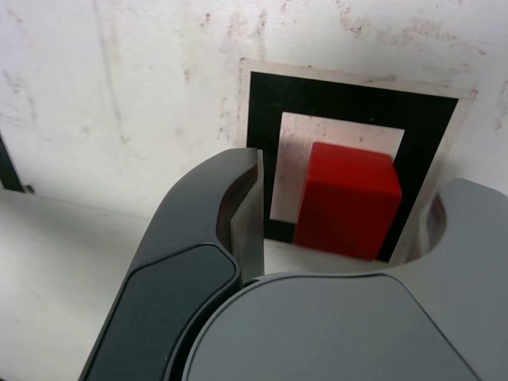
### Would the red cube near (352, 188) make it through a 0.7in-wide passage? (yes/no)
no

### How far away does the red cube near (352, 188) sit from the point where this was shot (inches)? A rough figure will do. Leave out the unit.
5

